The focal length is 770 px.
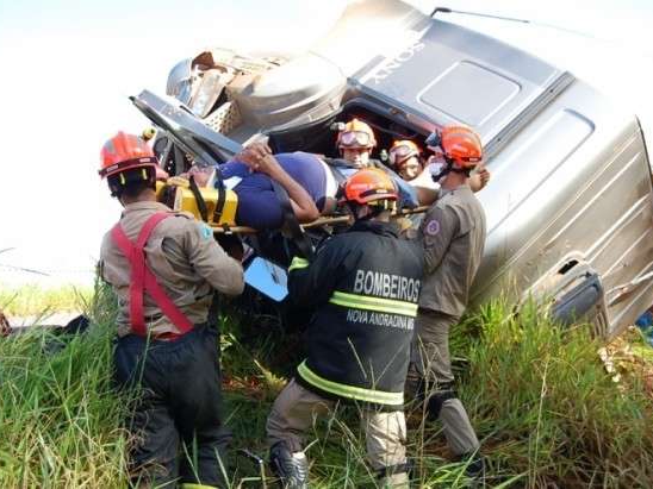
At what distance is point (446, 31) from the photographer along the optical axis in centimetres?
520

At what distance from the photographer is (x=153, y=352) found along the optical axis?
306cm

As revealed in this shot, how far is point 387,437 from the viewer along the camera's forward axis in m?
3.28

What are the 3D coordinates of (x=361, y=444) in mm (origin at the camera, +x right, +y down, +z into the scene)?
(156, 890, 3442)

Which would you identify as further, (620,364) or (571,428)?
(620,364)

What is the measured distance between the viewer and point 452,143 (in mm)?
3931

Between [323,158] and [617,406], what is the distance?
6.47ft

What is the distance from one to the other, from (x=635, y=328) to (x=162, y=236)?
18.6 feet

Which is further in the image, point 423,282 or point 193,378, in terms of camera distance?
point 423,282

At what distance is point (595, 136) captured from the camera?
456 cm

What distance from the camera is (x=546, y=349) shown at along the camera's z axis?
13.2 ft

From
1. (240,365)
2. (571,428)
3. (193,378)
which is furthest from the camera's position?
(240,365)

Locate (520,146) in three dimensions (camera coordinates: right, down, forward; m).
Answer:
(1.13, -0.57, 4.54)

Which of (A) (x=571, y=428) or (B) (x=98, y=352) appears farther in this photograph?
(A) (x=571, y=428)

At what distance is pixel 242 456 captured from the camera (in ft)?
12.0

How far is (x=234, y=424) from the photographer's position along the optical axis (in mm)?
3970

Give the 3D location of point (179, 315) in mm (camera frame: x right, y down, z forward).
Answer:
(-592, 287, 3101)

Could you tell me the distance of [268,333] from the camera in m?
4.73

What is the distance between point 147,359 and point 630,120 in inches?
128

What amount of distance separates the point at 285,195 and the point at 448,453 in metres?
1.47

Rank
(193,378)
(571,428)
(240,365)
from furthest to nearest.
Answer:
(240,365) > (571,428) > (193,378)

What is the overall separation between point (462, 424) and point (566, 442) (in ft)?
1.80

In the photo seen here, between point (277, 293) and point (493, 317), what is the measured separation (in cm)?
122
